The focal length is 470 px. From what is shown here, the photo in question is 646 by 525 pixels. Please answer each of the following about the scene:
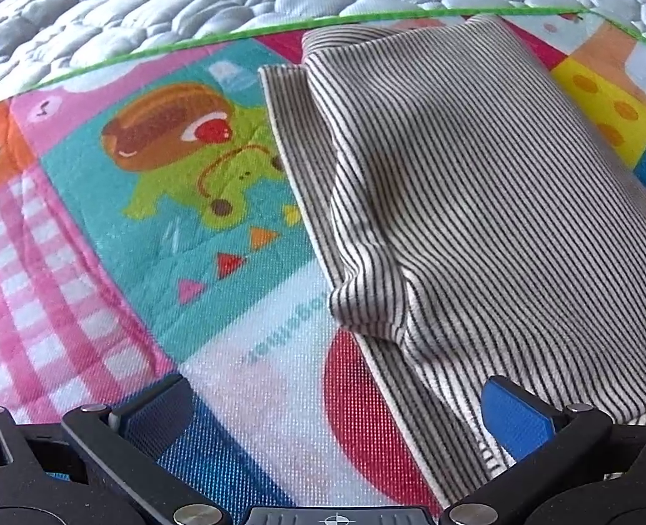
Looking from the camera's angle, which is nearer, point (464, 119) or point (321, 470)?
point (321, 470)

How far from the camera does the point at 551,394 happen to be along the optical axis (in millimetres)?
155

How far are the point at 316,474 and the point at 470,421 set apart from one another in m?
0.07

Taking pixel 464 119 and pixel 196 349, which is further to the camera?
pixel 464 119

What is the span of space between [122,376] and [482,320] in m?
0.15

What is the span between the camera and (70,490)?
0.203 feet

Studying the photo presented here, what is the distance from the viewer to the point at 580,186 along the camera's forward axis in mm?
214

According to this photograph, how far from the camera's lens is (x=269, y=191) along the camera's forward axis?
25.9cm

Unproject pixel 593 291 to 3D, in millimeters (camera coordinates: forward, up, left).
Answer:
(185, -13, -121)

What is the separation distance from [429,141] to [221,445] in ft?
0.56

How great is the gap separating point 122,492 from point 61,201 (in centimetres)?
24.3

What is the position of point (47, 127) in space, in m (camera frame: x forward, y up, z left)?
(0.297, 0.101, 0.206)

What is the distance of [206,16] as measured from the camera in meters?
0.39

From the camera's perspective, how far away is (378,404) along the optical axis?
0.19 metres

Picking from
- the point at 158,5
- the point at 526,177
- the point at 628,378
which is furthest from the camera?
the point at 158,5

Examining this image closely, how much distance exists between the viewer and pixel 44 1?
0.45 m

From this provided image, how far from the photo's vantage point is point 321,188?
9.39 inches
